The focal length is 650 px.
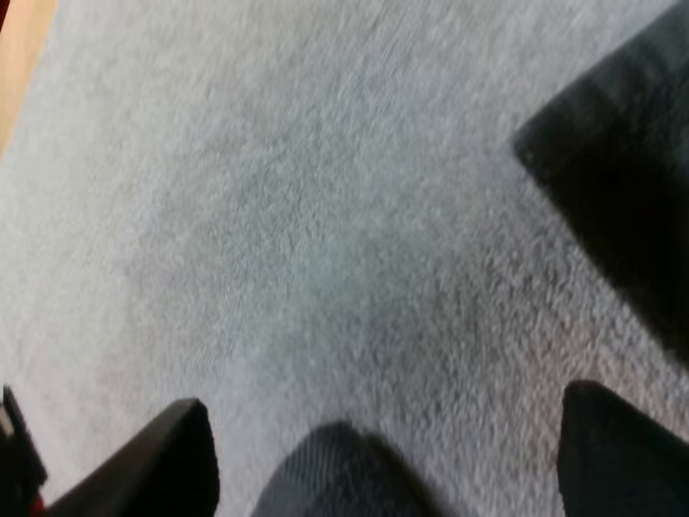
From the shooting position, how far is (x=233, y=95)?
0.259m

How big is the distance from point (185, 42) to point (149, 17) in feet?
0.097

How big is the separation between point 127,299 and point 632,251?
0.237 m

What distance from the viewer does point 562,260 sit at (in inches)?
7.04

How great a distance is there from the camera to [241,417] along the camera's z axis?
0.271 meters

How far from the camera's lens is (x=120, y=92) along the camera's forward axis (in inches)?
12.16

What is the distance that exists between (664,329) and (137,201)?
234 millimetres

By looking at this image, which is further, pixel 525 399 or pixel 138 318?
pixel 138 318

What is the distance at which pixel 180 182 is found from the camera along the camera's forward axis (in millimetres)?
285

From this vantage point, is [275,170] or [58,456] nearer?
[275,170]

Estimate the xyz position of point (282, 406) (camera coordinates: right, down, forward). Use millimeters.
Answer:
(-29, 53, 255)

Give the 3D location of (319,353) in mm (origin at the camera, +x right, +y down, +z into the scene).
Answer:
(-14, 31, 240)

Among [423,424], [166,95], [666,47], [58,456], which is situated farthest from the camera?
[58,456]

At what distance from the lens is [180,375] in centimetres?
29.7

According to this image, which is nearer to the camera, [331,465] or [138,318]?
[331,465]

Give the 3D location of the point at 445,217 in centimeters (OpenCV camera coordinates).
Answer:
(2.7, -1.6, 20.1)

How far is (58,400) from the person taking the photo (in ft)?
1.222

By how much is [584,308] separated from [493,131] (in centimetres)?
5.6

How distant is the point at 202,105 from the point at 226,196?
1.57 inches

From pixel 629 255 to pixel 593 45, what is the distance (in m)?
0.055

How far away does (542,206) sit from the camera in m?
0.181

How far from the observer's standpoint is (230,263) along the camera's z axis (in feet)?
0.881

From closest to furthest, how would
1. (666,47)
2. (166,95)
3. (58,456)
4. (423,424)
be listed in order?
(666,47) → (423,424) → (166,95) → (58,456)
